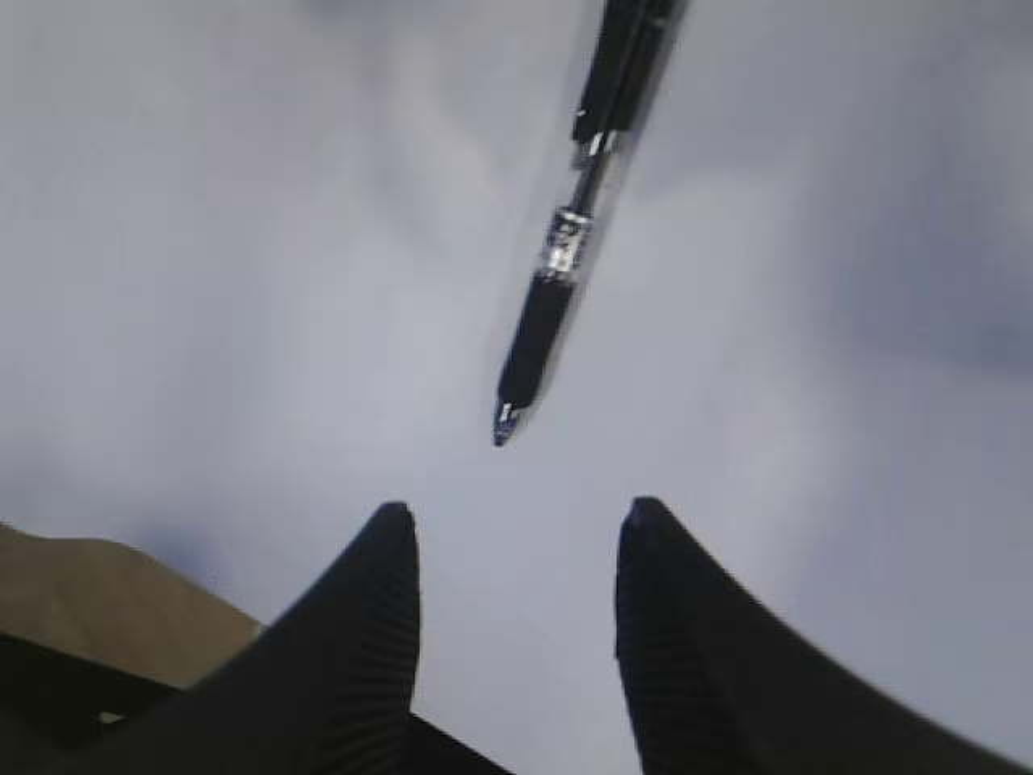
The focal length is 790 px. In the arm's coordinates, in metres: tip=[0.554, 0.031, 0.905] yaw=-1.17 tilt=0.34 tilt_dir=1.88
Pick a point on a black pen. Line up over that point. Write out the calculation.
Black pen: at (633, 33)
Going straight down, the gripper lands at: (636, 303)
Offset right in the image: about -0.005 m
Offset up in the image: about 0.068 m
Image right, in the arm's axes = (cos(yaw), sin(yaw)) = (cos(-1.17), sin(-1.17)) = (0.390, -0.921)
Image up, in the arm's axes = (-sin(yaw), cos(yaw)) = (0.921, 0.390)
Move = offset right * image right + offset up * image up = -0.005 * (0.390, -0.921) + 0.068 * (0.921, 0.390) = (0.061, 0.031) m
New position = tip + move = (0.554, 0.031) + (0.061, 0.031) = (0.615, 0.062) m
Distance to move = sqrt(0.061^2 + 0.031^2) = 0.068 m
Lined up before moving (within 0.02 m)? 0.068 >= 0.02, so no
